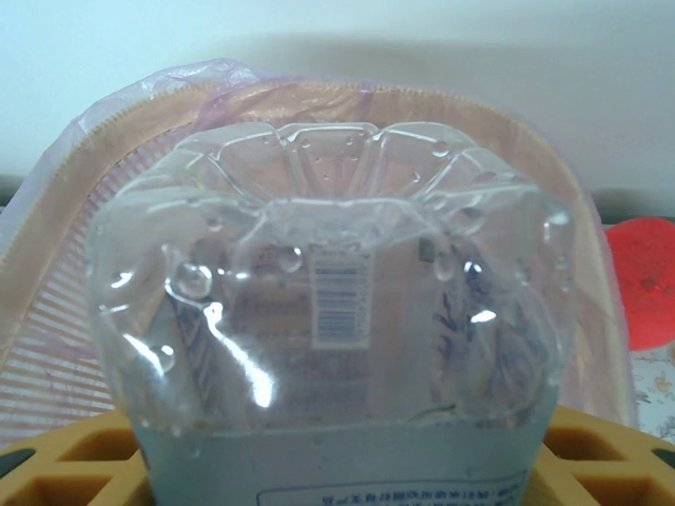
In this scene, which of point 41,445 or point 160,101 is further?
point 160,101

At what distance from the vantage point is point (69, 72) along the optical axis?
39.4cm

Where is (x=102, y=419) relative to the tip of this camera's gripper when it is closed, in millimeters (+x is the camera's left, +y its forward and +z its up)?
(43, -20, 4)

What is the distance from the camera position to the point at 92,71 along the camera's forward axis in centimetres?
39.0

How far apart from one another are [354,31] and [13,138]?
0.45 meters

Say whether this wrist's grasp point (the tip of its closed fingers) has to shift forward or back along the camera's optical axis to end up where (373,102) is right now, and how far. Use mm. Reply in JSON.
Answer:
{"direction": "forward", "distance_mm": 116}

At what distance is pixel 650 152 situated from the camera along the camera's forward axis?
41.3cm

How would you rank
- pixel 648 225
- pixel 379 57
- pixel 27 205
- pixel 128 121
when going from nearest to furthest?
1. pixel 27 205
2. pixel 128 121
3. pixel 379 57
4. pixel 648 225

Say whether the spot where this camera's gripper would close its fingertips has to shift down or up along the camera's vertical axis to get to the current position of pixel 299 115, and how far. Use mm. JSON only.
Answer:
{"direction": "up", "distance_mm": 107}

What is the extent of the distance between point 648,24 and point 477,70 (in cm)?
11.8

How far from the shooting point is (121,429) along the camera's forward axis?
7.1 centimetres

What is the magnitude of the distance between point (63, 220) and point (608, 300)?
23.8cm

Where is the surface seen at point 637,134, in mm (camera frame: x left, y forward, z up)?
(-286, 393, 113)

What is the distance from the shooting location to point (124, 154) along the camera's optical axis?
218mm

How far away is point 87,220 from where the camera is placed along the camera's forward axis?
0.698ft

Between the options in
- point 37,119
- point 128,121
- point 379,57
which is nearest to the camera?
point 128,121

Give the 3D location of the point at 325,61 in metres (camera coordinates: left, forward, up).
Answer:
(0.011, 0.355, 0.164)

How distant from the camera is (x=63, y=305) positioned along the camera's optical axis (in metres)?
0.20

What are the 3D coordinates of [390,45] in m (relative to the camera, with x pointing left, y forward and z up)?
(-0.042, 0.332, 0.166)

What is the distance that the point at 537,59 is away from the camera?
0.33m

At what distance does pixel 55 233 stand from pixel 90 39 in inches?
9.87

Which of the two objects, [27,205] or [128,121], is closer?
[27,205]

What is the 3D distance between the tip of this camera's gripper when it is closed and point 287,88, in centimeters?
16.9

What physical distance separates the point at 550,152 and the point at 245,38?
269 millimetres

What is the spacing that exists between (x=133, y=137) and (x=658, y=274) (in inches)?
16.50

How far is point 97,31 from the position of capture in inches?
13.71

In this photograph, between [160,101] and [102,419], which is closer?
[102,419]
